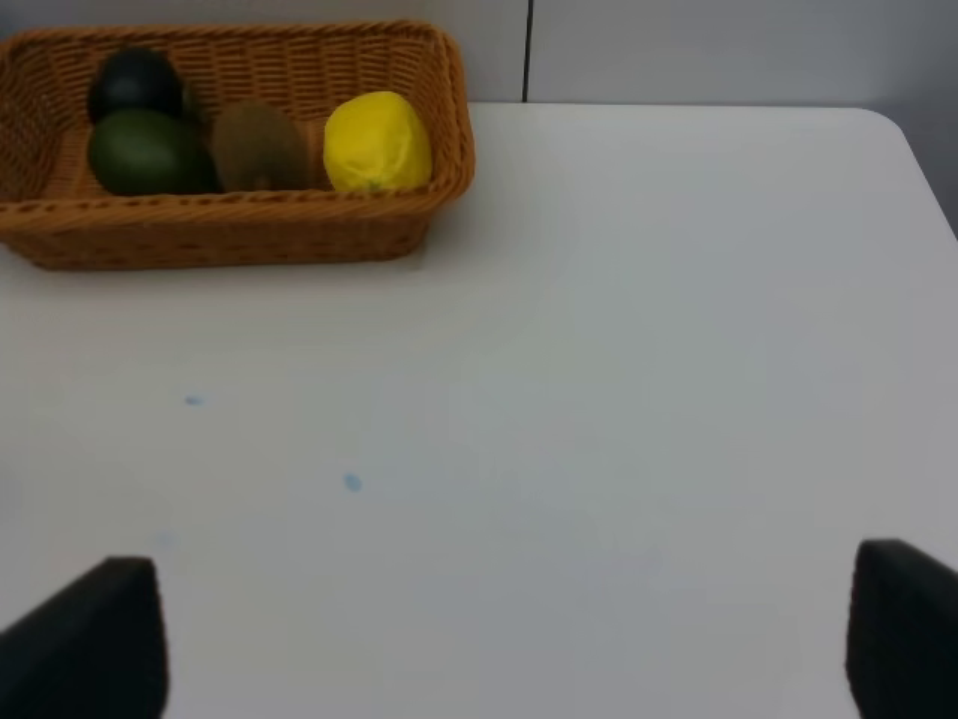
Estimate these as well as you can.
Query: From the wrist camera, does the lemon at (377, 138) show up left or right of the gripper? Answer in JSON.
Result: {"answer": "left"}
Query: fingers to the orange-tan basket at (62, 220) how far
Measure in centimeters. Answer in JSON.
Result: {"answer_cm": 37.0}
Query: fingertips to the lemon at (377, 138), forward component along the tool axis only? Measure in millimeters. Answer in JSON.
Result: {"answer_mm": 375}
